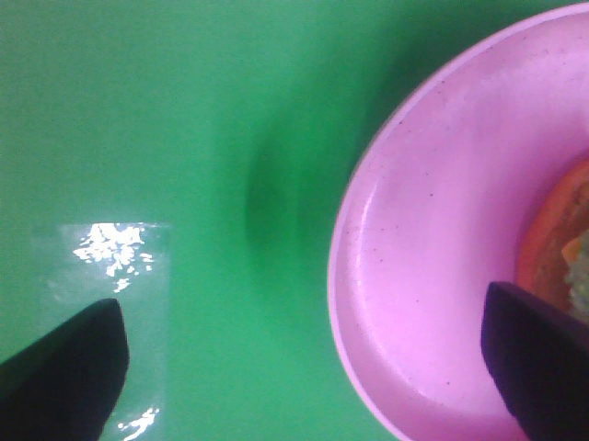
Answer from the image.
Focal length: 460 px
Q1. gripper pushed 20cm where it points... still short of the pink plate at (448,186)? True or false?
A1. False.

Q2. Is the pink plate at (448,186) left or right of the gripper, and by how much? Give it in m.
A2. Right: 0.066m.

